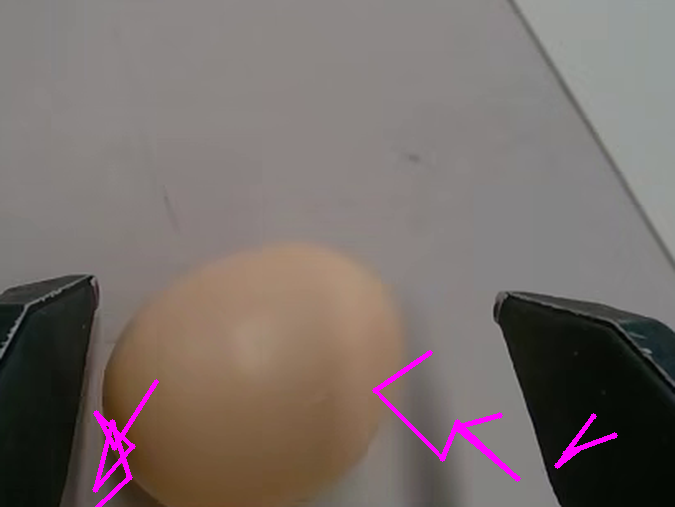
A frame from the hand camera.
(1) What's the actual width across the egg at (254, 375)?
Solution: 1.9 inches
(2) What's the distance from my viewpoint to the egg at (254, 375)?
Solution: 3.4 inches
